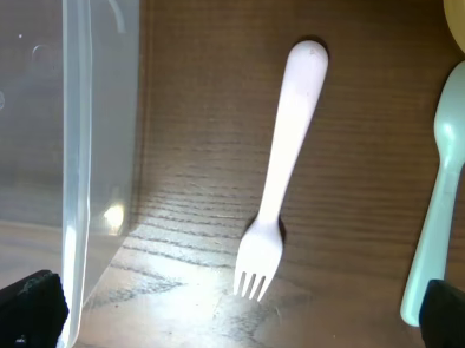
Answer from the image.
> left or right of the gripper, the white fork located at (260, 250)?
Right
> Forward distance along the gripper's pointing direction, fingertips to the white fork located at (260, 250)? A rough figure will do.
11 cm
